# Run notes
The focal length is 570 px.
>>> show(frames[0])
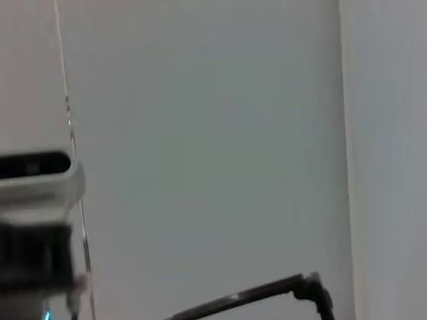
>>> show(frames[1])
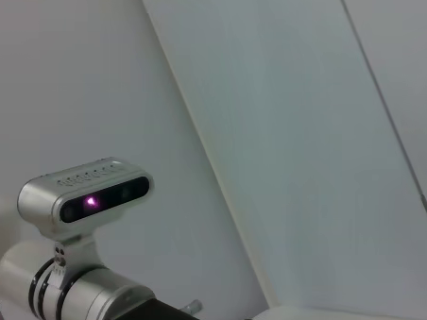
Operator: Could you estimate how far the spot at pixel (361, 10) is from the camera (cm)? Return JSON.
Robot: {"value_cm": 59.6}
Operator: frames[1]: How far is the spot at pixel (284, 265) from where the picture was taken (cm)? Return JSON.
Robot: {"value_cm": 86.1}
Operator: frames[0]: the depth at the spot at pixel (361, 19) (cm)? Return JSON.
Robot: {"value_cm": 77.3}
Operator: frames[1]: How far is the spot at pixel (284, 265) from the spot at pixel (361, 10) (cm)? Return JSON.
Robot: {"value_cm": 41.4}
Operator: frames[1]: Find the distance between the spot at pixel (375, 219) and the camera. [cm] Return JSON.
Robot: {"value_cm": 66.7}
